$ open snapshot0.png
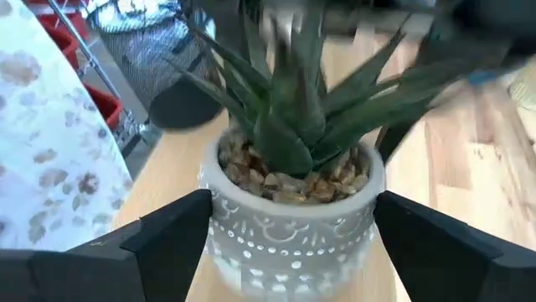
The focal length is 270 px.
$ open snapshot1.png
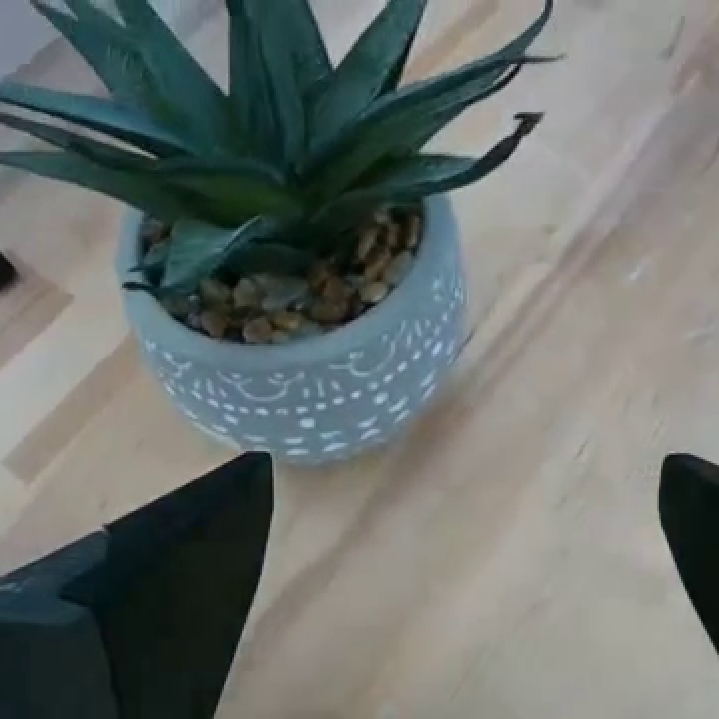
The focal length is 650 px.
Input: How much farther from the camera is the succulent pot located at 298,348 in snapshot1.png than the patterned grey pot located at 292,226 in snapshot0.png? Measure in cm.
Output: 5.6
